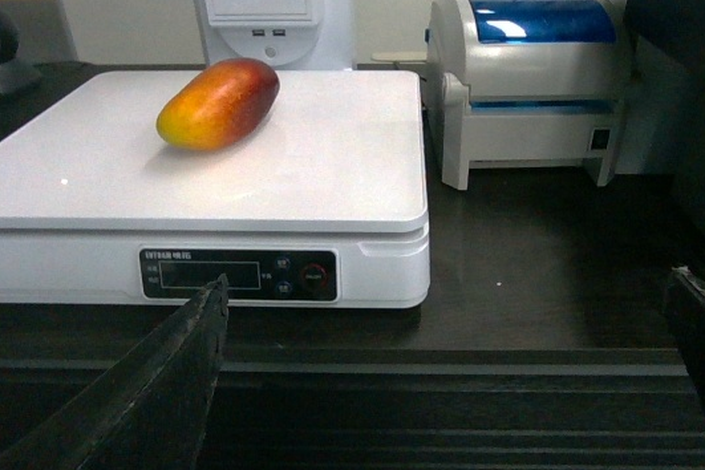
How far in front of the tool tip does the label printer sit along the tool axis, ignoring sideways offset?
=> Approx. 15.6 in.
Camera view: the label printer left or right of the gripper?
=> Right.
